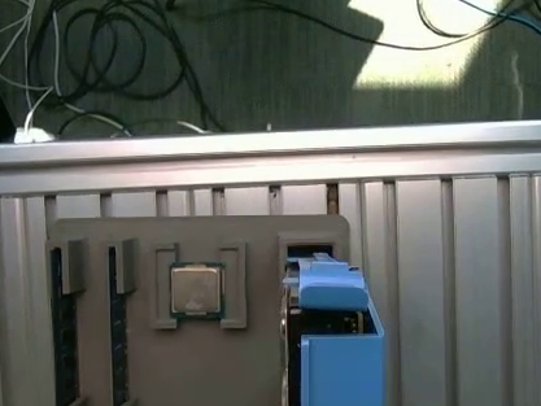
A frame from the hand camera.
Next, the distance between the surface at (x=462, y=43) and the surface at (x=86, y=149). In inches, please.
41.4 inches
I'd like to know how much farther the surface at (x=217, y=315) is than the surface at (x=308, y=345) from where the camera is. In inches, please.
9.0 inches
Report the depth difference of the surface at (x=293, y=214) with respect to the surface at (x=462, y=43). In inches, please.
-32.9 inches
